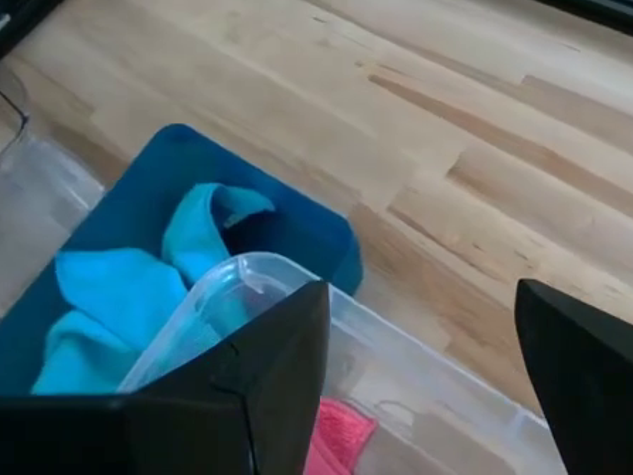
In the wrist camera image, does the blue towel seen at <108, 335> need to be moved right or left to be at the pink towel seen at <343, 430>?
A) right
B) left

A

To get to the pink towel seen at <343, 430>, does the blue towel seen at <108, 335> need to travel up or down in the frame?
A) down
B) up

A

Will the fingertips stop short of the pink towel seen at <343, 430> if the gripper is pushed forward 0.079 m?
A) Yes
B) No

A

